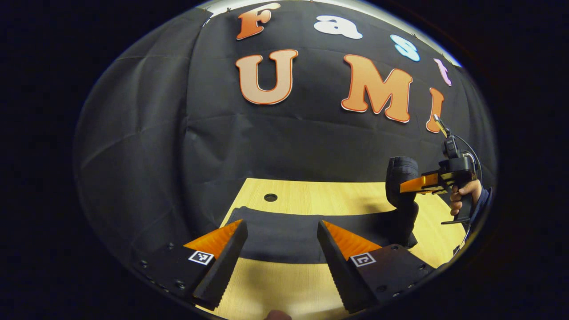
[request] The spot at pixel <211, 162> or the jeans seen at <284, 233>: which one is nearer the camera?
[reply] the jeans seen at <284, 233>
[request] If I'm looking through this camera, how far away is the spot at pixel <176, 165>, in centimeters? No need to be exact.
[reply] Maybe 57 centimeters.
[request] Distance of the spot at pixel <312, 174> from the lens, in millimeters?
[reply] Roughly 742 millimeters from the viewpoint.
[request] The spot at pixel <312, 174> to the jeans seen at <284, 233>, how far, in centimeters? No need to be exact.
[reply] ~41 centimeters
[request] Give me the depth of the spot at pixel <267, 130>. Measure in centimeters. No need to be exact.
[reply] Its depth is about 64 centimeters.
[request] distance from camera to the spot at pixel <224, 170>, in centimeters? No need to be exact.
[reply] Depth: 79 centimeters.
